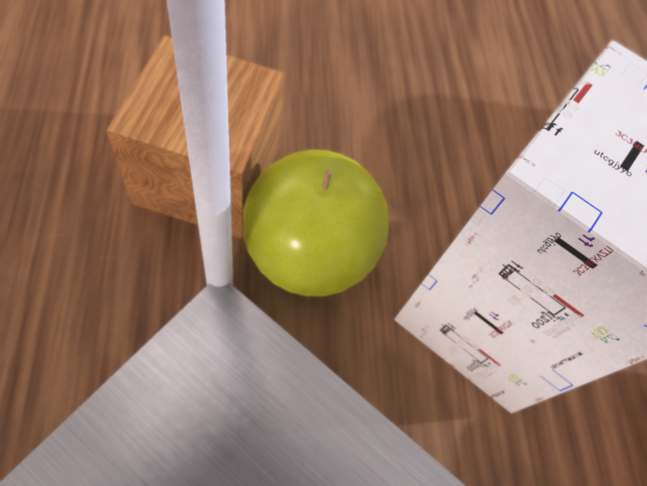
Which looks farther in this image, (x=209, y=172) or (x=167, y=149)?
(x=167, y=149)

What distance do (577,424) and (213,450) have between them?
0.522 ft

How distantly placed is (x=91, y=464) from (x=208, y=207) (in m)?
0.105

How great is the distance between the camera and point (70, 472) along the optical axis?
196 mm

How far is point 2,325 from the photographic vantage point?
230 mm

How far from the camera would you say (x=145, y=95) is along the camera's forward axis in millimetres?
224

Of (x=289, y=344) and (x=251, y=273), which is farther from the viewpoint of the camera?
(x=251, y=273)

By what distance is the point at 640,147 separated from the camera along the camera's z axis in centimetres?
15.8

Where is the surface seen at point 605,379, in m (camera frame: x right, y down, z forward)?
(0.131, 0.064, 0.256)

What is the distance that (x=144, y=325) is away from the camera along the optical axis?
0.781 feet

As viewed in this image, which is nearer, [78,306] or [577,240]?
[577,240]

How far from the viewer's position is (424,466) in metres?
0.213

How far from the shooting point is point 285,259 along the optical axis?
21.4cm

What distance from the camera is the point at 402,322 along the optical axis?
9.86 inches

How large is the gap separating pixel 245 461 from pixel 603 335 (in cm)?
13.2

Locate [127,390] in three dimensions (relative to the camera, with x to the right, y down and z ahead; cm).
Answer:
(-7.5, 5.6, 21.1)

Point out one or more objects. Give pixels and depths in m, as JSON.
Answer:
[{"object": "cube", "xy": [162, 141], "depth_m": 0.215}]

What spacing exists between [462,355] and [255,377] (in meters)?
0.088
